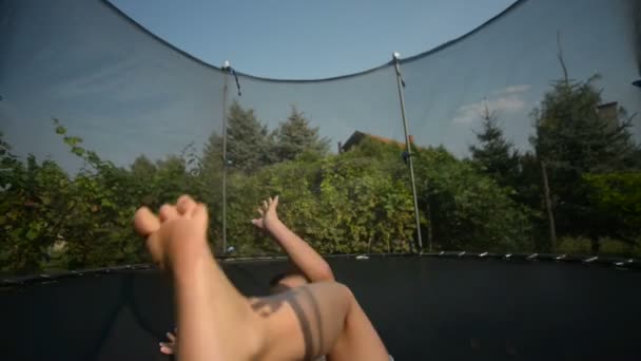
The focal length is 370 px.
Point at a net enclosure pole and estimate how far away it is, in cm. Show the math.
Position in the image: (409, 149)
Opposite edges: (394, 52), (422, 248)
Apparent size = √((422 - 394)² + (248 - 52)²) = 198 px
Physical size ≈ 178.0 cm
Depth = focal length × physical size / apparent size = 370 × 178.0 / 198 = 332.6 cm
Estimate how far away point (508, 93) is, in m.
2.780
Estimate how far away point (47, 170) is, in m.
2.272
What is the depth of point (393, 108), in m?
3.429
